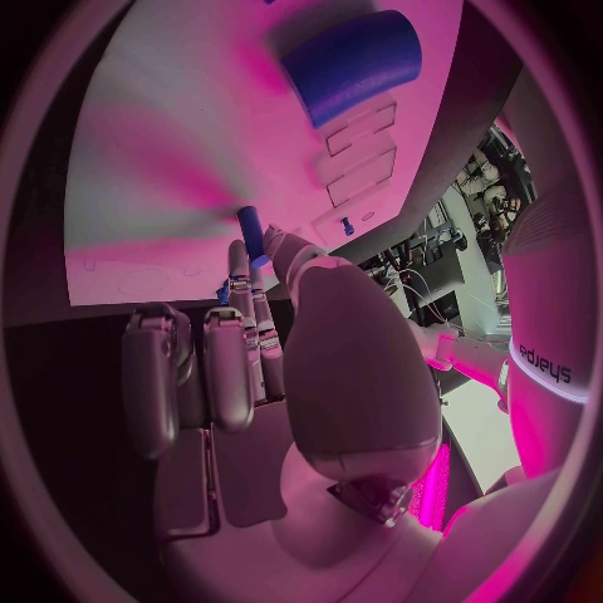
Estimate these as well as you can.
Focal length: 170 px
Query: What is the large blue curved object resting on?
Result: It is resting on the pale board, which looks pink in the light.
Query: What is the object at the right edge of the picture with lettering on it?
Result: It is a pale, rounded piece of robot equipment with the word "sharpa" on it, seen upside down.
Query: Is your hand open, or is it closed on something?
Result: My thumb and a finger are closed on a small blue cylinder.
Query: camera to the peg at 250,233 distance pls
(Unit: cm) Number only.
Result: 12.4
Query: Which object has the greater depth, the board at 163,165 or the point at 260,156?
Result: point at 260,156
